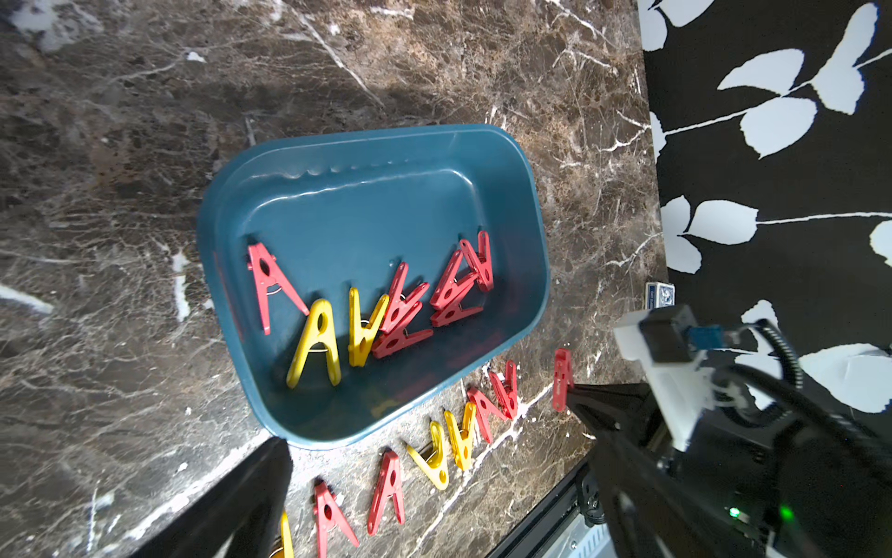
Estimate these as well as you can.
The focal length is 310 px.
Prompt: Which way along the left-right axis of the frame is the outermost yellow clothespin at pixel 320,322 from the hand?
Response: Left.

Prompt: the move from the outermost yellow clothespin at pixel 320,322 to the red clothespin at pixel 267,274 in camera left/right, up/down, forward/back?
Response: 27 millimetres to the left, 34 millimetres up, 23 millimetres back.

